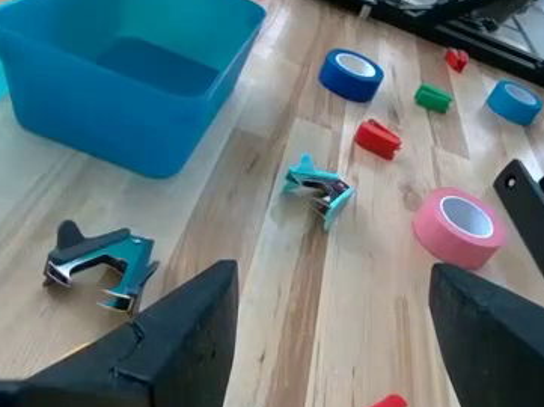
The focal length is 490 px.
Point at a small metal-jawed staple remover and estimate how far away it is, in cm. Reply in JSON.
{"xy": [116, 249], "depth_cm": 24.4}
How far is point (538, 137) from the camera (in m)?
0.58
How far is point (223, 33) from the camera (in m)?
0.42
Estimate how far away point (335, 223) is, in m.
0.34
